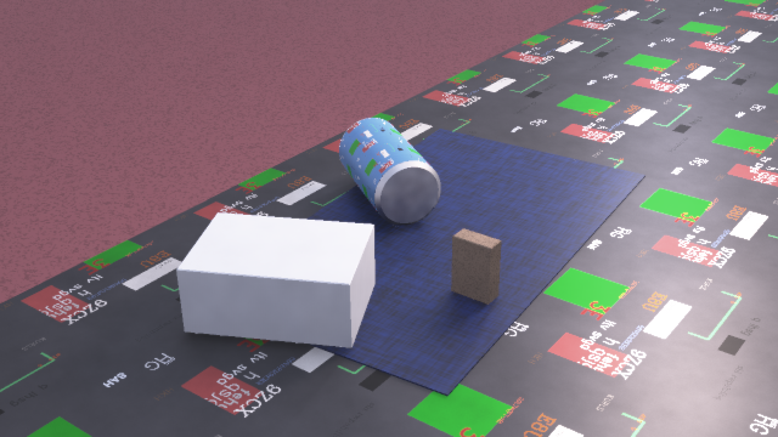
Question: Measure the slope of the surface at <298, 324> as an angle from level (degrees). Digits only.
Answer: 90

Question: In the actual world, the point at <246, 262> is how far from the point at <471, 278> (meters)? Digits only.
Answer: 0.185

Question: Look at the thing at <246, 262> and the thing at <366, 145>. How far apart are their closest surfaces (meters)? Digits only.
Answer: 0.092

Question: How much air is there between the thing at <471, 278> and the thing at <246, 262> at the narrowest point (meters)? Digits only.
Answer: 0.065

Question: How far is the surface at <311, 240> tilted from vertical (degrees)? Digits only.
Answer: 90

